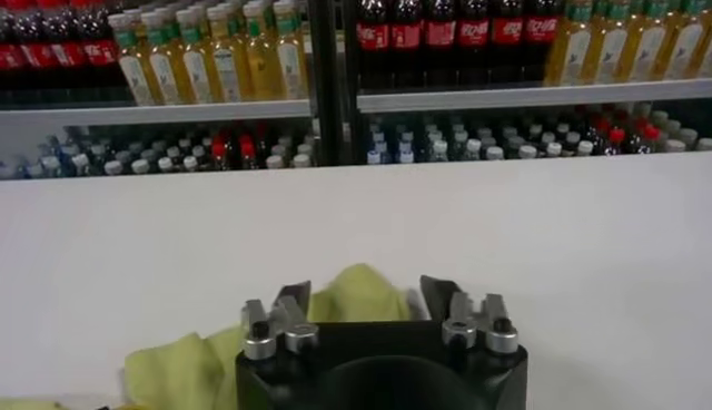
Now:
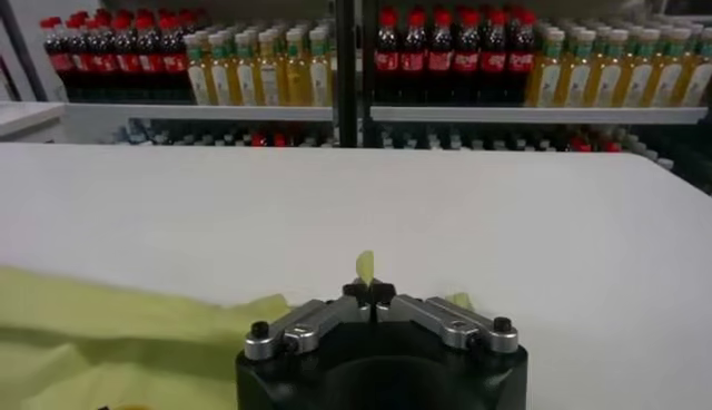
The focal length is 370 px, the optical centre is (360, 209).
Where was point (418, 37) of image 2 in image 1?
[413, 4]
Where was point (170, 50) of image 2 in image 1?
[92, 36]
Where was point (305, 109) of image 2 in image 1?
[275, 104]
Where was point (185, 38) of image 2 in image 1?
[110, 19]
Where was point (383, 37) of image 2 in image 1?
[367, 6]
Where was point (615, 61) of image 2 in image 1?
[658, 22]
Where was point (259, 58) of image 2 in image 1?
[211, 41]
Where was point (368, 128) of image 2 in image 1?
[355, 119]
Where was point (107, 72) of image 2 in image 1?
[11, 69]
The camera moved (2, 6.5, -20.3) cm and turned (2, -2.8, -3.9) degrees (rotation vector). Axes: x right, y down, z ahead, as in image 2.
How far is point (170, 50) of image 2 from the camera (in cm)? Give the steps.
Match in image 1: (92, 36)
Lens distortion: small
Without the rotation = (92, 36) rotated by (-2, 2.8, 3.9) degrees = (134, 40)
Disparity in x = 134 - 170 = -36 px
Pixels from centre = 134 - 360 = -226 px
Depth = (focal length · move right - pixels from centre · move ahead) / disparity = (370 · 2 - (-226) · (-20.3)) / (-36) = (740 - 4587.8) / (-36) = -3847.8 / (-36) = 106.9 cm
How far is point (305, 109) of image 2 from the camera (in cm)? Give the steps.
Match in image 1: (275, 104)
Lens distortion: small
Without the rotation = (275, 104) rotated by (-2, 2.8, 3.9) degrees = (301, 114)
Disparity in y = 114 - 109 = 5 px, too small to triangulate
Depth ≈ 106.0 cm
